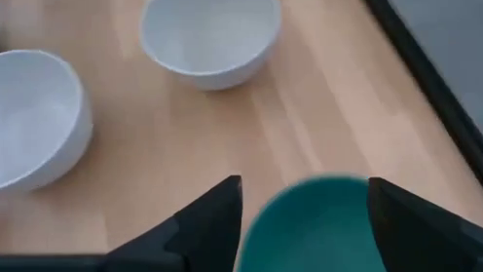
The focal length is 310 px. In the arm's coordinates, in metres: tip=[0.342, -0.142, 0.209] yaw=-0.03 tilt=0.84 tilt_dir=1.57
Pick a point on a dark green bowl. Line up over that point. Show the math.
Dark green bowl: pixel (308, 251)
Going straight down, the gripper lands at: (289, 262)
Error right in the image ≈ 0.018 m
Error up in the image ≈ 0.011 m
Image right, in the arm's axes = (cos(yaw), sin(yaw)) = (cos(-0.03), sin(-0.03)) = (1.000, -0.030)
Image up, in the arm's axes = (-sin(yaw), cos(yaw)) = (0.030, 1.000)
Move = error right × image right + error up × image up = 0.018 × (1.000, -0.030) + 0.011 × (0.030, 1.000) = (0.018, 0.010) m
Target = tip + move = (0.342, -0.142) + (0.018, 0.010) = (0.360, -0.132) m
Length of the move = √(0.018² + 0.010²) = 0.021 m
Lined up to begin with (within 0.02 m)? 0.021 ≥ 0.02, so no
